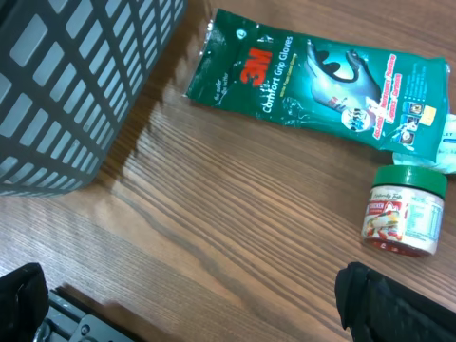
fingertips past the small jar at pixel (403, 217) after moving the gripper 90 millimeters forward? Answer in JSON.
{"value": false}
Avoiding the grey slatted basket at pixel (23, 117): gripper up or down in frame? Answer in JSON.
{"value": "down"}
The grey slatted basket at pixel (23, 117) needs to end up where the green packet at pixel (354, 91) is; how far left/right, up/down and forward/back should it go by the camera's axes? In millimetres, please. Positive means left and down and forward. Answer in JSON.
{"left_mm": -295, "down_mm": -64, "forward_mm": 185}
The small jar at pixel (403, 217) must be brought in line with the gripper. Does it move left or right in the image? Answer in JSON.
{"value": "left"}
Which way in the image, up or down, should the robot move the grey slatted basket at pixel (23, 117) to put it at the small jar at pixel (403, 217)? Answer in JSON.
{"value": "down"}
